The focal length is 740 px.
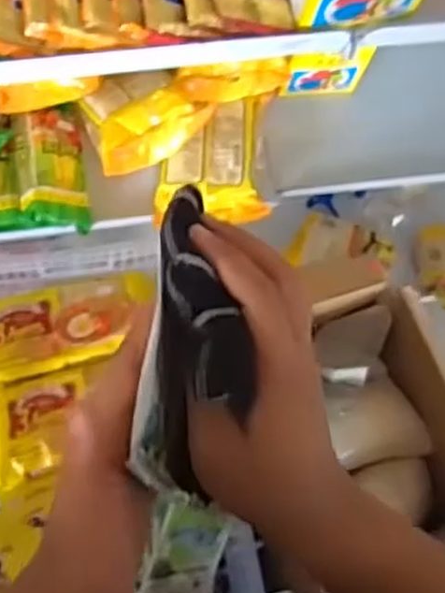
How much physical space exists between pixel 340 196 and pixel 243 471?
44.37 inches

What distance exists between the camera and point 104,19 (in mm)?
574

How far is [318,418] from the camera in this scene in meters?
0.371

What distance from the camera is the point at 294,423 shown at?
0.352 m

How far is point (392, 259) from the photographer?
138.2 centimetres

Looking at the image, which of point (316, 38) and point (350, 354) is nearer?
point (316, 38)

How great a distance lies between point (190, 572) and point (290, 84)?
24.46 inches

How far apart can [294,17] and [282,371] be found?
0.402 m

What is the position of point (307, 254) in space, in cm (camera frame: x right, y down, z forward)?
(15.1, -7.8, 135.0)

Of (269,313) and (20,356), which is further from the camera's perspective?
(20,356)

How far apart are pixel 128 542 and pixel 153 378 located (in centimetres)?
6.6

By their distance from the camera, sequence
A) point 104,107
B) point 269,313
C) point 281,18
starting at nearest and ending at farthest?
point 269,313 → point 281,18 → point 104,107

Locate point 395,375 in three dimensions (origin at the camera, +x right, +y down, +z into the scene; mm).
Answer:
(203, 89, 924)

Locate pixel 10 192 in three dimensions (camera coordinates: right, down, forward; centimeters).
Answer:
(-25.9, -12.6, 87.7)

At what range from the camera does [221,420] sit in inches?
13.62

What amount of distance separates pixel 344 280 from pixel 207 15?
0.579 meters

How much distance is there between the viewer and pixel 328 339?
0.912 metres

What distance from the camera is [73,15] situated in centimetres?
56.9

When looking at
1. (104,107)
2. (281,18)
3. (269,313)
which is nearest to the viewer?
(269,313)

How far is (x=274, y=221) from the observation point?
145.6 cm

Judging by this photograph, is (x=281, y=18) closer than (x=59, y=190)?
Yes

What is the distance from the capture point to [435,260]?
53.59 inches

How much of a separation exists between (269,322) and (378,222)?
3.773 feet
